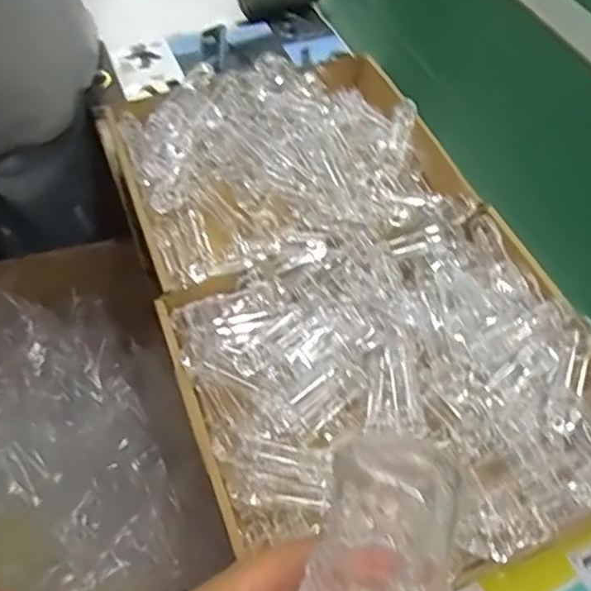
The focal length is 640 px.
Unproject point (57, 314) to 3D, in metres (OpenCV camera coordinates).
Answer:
(-0.293, 0.024, 0.795)

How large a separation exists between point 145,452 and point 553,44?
0.731 metres

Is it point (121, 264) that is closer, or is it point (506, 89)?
point (121, 264)

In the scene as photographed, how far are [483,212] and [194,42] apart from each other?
484 mm

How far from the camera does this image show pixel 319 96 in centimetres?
69.3

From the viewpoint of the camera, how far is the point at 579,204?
2.956ft

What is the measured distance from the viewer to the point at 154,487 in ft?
2.298

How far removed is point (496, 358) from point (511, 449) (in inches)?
2.65

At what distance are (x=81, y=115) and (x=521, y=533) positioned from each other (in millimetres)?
656

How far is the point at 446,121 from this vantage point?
3.030 ft

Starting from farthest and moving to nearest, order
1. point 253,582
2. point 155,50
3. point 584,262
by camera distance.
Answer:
1. point 584,262
2. point 155,50
3. point 253,582

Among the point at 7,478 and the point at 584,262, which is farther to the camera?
the point at 584,262

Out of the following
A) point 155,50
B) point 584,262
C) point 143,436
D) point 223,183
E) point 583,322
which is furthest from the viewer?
point 584,262

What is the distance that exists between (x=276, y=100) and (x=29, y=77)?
0.912 feet

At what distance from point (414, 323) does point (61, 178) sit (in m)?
0.527

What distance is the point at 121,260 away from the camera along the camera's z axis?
0.784 metres

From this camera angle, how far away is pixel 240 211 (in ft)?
2.072

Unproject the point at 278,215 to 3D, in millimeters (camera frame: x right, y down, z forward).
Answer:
(-17, -80, 640)

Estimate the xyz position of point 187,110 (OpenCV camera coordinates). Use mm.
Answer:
(-115, -197, 681)

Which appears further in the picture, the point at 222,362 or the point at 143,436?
the point at 143,436

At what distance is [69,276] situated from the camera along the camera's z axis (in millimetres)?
773

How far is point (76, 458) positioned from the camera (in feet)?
2.302

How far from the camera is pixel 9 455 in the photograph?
2.151 ft
